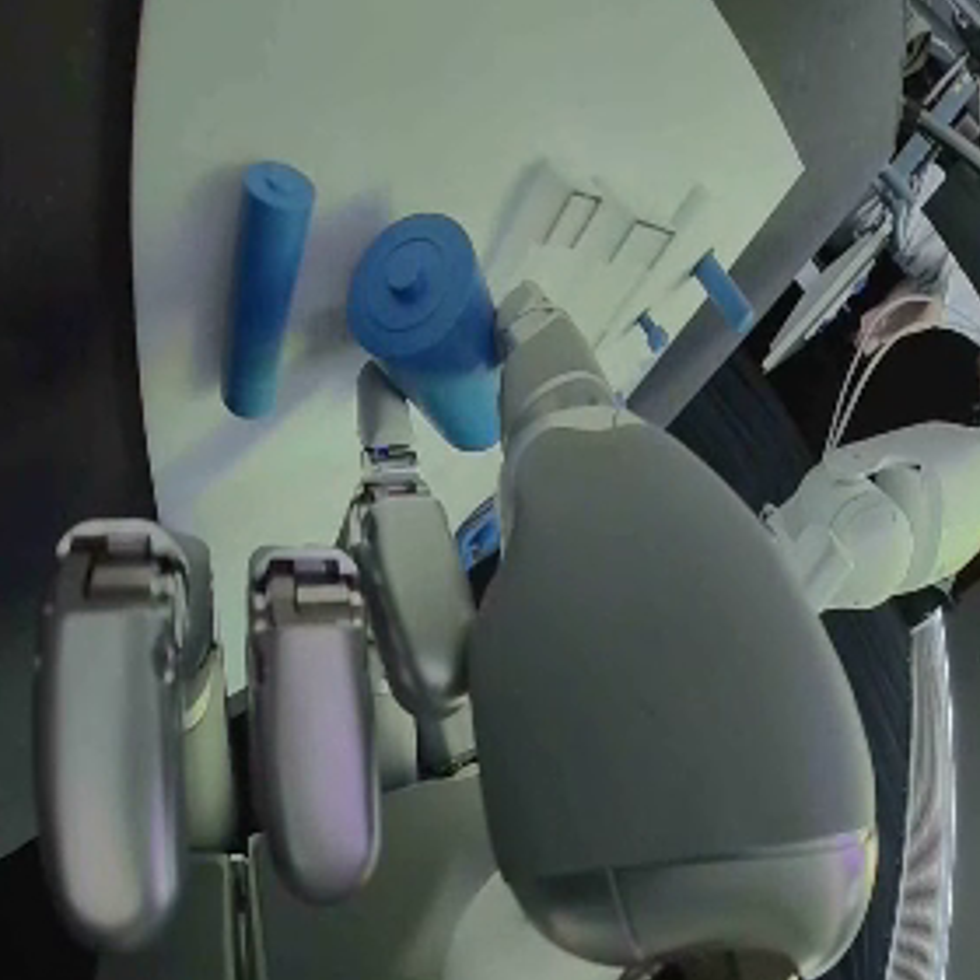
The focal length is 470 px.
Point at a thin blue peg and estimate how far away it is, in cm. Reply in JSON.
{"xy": [264, 288], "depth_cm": 8.6}
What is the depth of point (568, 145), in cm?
13.3
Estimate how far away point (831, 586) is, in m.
0.305
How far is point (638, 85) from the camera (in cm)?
12.8
